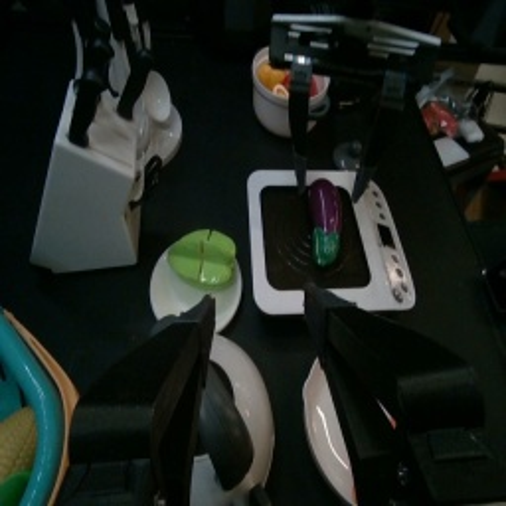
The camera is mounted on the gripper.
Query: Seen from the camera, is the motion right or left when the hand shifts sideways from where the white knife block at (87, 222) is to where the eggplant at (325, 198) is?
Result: right
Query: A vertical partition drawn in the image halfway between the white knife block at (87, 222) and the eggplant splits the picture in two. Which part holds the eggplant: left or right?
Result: right
